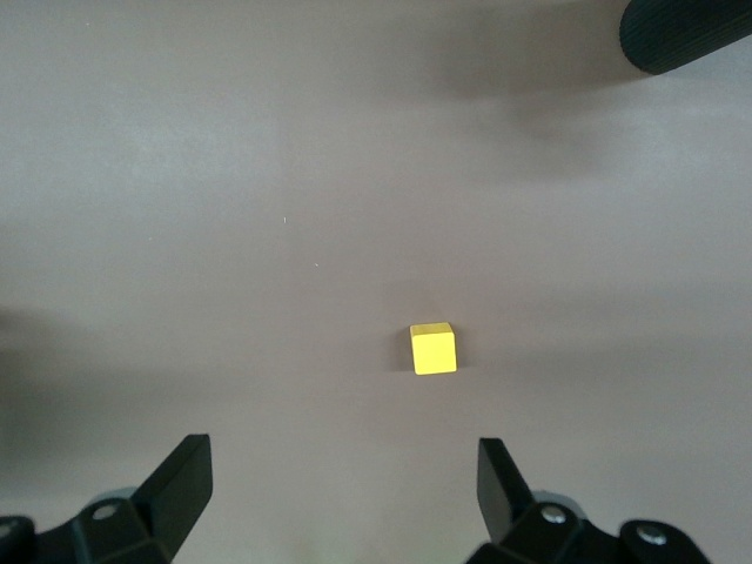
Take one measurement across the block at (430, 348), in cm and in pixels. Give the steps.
Actual span: about 5.1 cm
Edges: (412, 350), (455, 346)
Span in pixels = sqrt((455 - 412)^2 + (350 - 346)^2) = 43 px
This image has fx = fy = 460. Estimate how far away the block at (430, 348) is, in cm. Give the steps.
Depth = focal length * actual span / span in pixels = 460 * 5.1 / 43 = 54.6 cm
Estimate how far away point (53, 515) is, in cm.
64.7
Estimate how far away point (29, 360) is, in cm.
60.6
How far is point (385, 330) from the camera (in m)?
0.588
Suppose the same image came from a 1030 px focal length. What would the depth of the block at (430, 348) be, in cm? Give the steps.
Depth = focal length * actual span / span in pixels = 1030 * 5.1 / 43 = 122.2 cm
